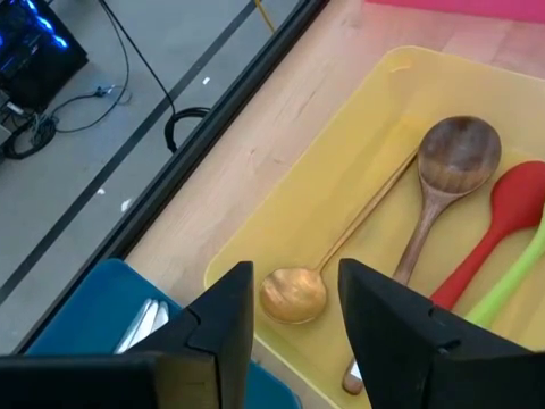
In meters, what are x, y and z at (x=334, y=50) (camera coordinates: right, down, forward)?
(0.070, -0.176, 0.423)

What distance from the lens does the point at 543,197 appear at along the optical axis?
261 mm

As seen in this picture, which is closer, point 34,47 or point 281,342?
point 281,342

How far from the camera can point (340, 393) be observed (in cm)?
25.4

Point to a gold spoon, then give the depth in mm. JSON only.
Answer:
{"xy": [296, 297], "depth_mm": 270}

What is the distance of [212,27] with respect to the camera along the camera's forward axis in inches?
80.30

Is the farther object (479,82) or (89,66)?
(89,66)

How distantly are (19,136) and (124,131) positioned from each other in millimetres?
719

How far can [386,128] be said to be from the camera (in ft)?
1.153

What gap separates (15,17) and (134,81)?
2.209 feet

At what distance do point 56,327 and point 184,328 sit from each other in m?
0.269

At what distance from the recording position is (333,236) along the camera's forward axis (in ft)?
1.020

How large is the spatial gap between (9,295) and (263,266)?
1665 millimetres

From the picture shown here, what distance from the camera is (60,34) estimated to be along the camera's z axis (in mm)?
2071

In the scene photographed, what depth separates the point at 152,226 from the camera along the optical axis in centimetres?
36.7

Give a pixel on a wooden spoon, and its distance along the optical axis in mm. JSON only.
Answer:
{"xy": [450, 170], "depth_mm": 288}

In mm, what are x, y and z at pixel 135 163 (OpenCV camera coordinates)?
(-633, -191, 1671)

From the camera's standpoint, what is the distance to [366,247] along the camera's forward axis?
300 millimetres

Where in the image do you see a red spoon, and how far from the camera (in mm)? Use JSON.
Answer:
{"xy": [506, 210], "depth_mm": 262}

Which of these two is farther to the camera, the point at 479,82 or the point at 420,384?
the point at 479,82
